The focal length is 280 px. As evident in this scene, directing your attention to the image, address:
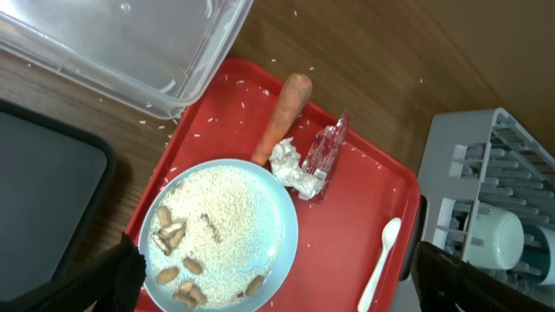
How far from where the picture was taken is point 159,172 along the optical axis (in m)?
0.293

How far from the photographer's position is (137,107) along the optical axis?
292 millimetres

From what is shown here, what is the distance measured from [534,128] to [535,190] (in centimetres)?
21.6

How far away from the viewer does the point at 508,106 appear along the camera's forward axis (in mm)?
669

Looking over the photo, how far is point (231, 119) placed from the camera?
34.2 centimetres

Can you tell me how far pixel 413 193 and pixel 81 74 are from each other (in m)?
0.489

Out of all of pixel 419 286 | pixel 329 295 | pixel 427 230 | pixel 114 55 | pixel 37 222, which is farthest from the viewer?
pixel 427 230

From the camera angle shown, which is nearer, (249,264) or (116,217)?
(116,217)

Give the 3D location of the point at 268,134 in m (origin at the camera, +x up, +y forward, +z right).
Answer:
(0.026, 0.335, -0.011)

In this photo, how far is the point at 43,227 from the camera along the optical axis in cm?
25.4

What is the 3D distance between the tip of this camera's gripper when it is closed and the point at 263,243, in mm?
267

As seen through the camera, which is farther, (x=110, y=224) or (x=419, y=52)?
(x=419, y=52)

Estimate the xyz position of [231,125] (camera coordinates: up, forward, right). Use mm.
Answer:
(38, 342, -56)

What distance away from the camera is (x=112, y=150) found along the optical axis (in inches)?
10.85

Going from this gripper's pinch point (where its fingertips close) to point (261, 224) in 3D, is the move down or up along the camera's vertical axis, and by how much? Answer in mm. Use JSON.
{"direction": "down", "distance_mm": 51}

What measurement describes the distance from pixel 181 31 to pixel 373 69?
0.303m

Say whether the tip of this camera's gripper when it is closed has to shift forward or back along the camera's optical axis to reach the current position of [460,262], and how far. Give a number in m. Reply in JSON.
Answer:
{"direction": "back", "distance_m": 0.019}

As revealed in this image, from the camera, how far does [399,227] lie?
459mm

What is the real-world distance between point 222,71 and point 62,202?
212 mm

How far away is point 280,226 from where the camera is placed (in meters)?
0.361

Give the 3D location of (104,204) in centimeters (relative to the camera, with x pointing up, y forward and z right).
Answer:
(-4.7, 27.8, -17.3)

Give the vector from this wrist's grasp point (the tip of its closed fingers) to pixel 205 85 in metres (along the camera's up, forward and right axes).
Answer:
(0.092, 0.135, -0.059)

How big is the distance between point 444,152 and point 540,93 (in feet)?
1.070

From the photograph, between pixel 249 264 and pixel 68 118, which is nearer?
pixel 68 118

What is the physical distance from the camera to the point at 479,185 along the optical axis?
0.418 metres

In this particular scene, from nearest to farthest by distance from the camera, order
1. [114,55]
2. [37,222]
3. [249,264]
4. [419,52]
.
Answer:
[37,222], [114,55], [249,264], [419,52]

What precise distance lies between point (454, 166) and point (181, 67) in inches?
17.41
